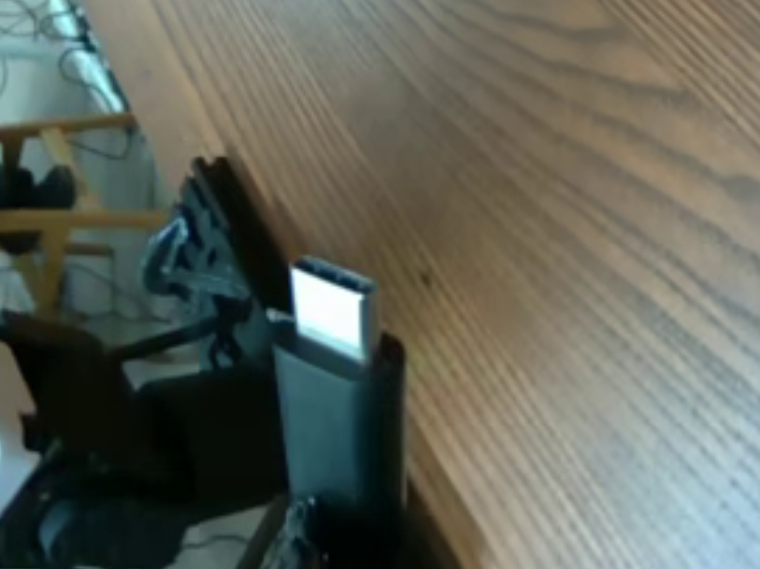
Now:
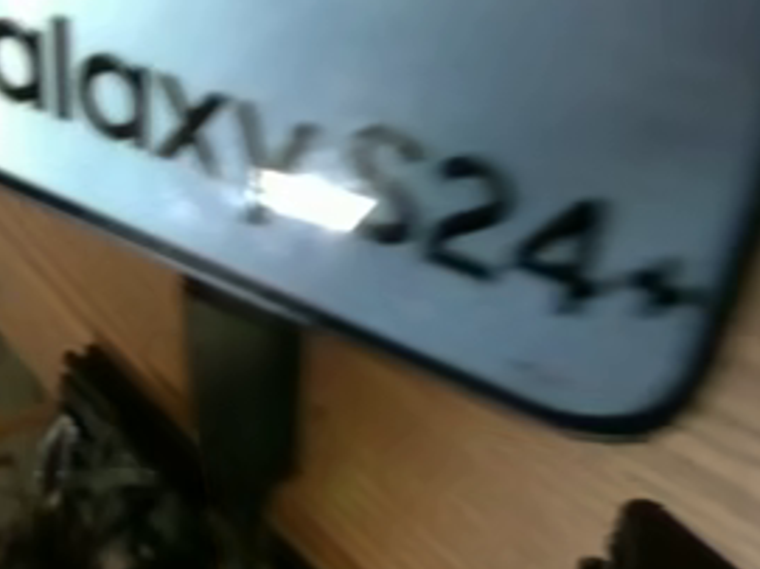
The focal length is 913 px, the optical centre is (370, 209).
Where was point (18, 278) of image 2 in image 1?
[168, 76]
